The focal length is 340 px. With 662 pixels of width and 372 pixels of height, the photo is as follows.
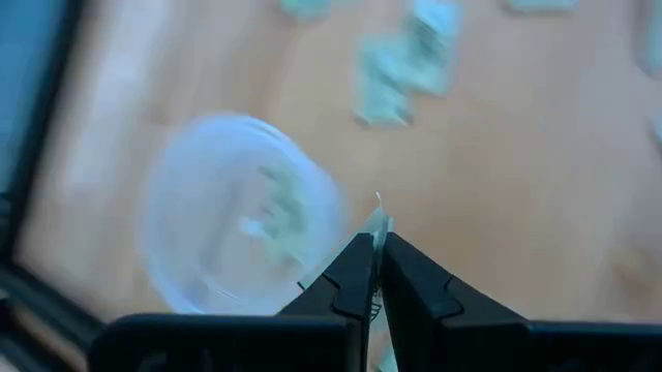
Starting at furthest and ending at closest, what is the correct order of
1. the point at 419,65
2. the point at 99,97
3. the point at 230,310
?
the point at 99,97, the point at 230,310, the point at 419,65

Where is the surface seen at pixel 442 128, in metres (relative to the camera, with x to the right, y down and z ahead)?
(0.070, -0.039, 0.216)

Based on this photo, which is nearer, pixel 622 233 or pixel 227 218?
pixel 622 233

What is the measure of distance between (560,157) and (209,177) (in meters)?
0.247

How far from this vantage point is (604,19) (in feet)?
0.623

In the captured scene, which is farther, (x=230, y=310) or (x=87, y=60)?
(x=87, y=60)

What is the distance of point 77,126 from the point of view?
334mm

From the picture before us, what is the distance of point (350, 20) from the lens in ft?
0.795

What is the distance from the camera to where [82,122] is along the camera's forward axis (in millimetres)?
331

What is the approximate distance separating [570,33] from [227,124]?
0.792 ft

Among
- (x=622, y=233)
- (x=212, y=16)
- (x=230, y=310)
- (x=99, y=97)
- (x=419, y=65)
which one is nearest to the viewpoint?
(x=622, y=233)

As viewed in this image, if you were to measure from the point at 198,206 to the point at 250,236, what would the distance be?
5.7 cm

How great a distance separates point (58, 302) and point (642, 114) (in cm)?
47.1

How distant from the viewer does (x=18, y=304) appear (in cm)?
31.6

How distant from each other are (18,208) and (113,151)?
129 millimetres

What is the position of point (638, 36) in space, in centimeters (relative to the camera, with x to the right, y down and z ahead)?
(16.9, -8.5, 18.4)

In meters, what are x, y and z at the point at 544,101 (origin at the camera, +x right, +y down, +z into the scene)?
(0.125, -0.052, 0.197)

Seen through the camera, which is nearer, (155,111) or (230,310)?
(230,310)

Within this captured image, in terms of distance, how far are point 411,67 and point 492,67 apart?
0.166 feet

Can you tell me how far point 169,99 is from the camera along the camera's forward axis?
11.60 inches

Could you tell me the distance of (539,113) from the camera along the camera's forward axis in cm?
19.8

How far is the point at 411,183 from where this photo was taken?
0.220m

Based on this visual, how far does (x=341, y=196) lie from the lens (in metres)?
0.235
